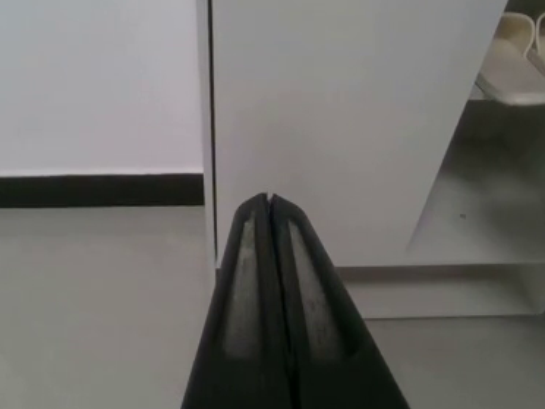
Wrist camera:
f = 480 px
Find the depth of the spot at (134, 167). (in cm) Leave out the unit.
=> 87.8
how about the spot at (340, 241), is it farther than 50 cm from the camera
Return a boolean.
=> True
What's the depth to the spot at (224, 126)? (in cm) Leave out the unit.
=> 49.1
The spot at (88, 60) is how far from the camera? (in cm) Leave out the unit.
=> 73.6
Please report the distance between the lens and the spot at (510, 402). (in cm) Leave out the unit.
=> 72.5
